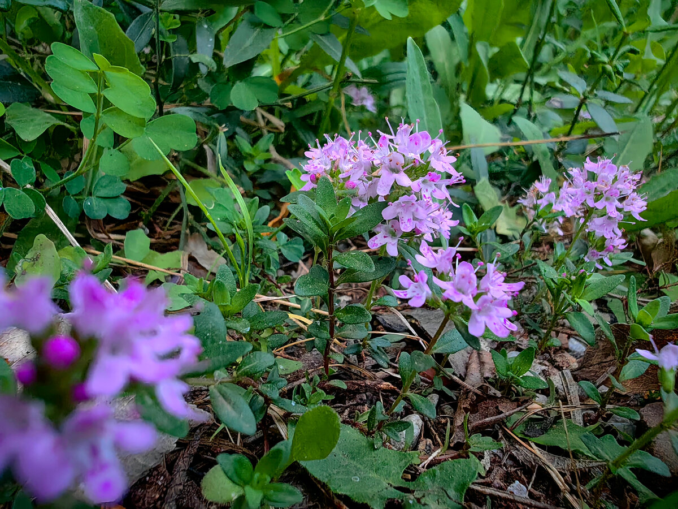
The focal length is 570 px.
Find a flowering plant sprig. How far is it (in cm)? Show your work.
Position in the image: (589, 206)
Endpoints: (518, 201), (646, 206)
Span in the image = sqrt((646 - 518)^2 + (206 - 201)^2) = 128 px
Actual span ≈ 3.3 cm
Distance from the camera = focal length * actual span / span in the image = 570 * 3.3 / 128 = 14.7 cm
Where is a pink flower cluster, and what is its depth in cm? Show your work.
Position in the image: (392, 180)
Endpoints: (309, 147), (453, 204)
Span in the image = sqrt((453 - 309)^2 + (204 - 147)^2) = 155 px
Actual span ≈ 3.2 cm
Distance from the camera = focal length * actual span / span in the image = 570 * 3.2 / 155 = 11.8 cm
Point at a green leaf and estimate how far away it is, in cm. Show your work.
Position in the image: (420, 91)
Endpoints: (409, 37), (430, 132)
Span in the image = sqrt((430 - 409)^2 + (132 - 37)^2) = 97 px
Actual span ≈ 2.9 cm
Distance from the camera = focal length * actual span / span in the image = 570 * 2.9 / 97 = 17.0 cm
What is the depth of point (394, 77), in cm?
19.3
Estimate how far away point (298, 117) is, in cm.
18.7
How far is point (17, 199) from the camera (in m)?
0.126
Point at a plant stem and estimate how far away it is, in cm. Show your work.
Position in the image: (329, 312)
Endpoints: (326, 376), (331, 245)
Span in the image = sqrt((331 - 326)^2 + (376 - 245)^2) = 131 px
Actual span ≈ 2.6 cm
Distance from the camera = focal length * actual span / span in the image = 570 * 2.6 / 131 = 11.3 cm
